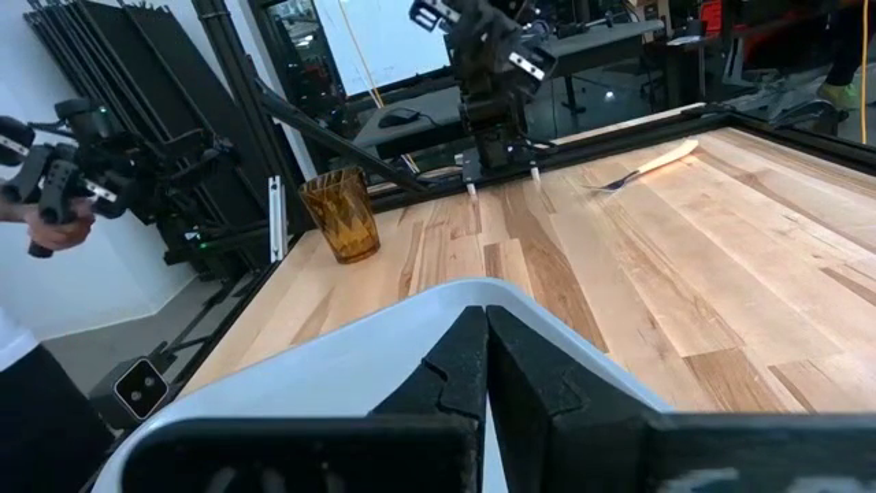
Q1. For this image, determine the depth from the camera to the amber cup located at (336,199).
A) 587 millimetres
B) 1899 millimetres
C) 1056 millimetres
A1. A

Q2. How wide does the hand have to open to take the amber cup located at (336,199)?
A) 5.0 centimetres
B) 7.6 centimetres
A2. B

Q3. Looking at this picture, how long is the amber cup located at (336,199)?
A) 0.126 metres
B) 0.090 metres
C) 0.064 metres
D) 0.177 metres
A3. A

